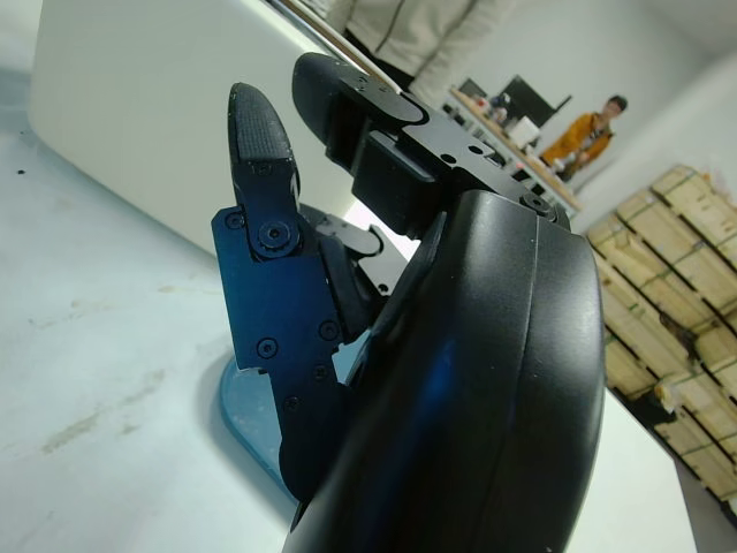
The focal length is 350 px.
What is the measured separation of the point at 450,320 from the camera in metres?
0.056

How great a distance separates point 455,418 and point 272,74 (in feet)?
0.644

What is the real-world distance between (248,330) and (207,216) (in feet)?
0.638

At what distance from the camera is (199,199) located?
0.236 metres

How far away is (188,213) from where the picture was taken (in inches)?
9.57

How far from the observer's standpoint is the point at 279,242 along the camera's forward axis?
77mm

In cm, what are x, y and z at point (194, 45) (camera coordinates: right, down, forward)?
(-8.7, -12.0, 18.2)

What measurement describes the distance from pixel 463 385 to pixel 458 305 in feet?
0.041

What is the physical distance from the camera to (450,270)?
0.062 metres

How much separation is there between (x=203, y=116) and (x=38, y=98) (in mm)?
114

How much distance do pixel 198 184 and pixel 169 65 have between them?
6.9 centimetres

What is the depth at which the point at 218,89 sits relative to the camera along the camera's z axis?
0.633 feet

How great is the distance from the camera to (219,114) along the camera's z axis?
0.200 m

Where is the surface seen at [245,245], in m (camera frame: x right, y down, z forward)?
(-0.025, -0.006, 0.078)

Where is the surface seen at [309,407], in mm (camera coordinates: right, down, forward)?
(-10, 28, 72)

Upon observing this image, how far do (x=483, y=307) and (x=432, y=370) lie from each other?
1.4 cm

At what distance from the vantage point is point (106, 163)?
0.754ft

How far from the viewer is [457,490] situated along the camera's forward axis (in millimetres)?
48
